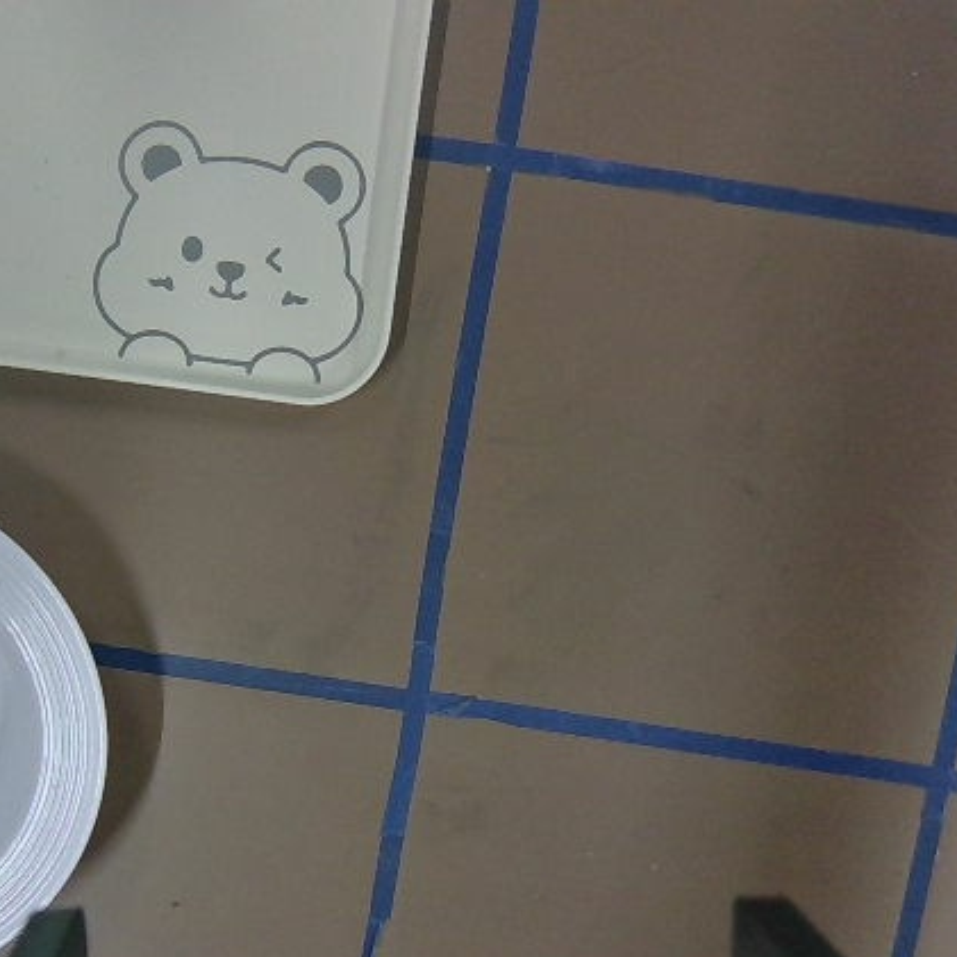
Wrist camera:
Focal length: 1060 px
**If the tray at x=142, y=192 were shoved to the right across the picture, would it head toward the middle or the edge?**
the middle

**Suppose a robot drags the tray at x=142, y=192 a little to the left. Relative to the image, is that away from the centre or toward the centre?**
away from the centre

